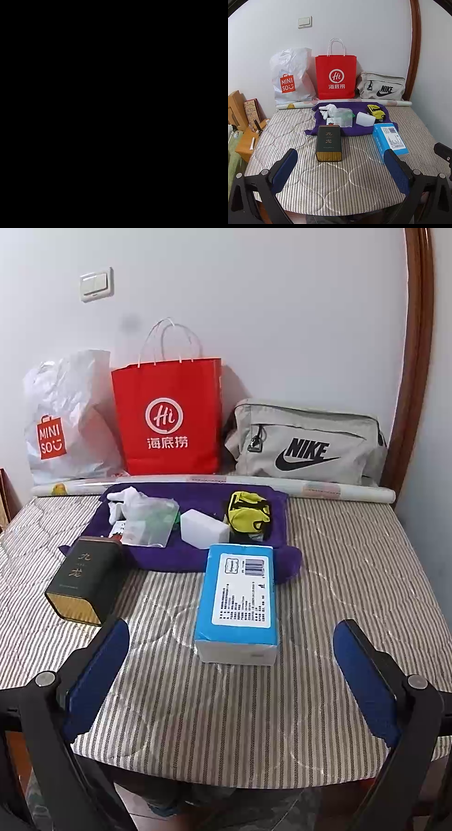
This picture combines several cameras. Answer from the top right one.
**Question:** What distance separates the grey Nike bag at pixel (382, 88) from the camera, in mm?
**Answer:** 606 mm.

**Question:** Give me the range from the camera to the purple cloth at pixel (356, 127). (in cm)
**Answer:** 40.9 cm.

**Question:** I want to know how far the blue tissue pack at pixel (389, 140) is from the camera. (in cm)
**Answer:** 32.3 cm.

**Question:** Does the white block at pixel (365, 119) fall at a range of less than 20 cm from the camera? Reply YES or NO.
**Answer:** NO.

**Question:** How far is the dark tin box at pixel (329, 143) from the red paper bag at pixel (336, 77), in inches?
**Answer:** 15.6 in.

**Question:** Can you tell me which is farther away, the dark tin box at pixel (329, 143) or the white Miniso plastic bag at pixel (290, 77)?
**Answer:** The white Miniso plastic bag.

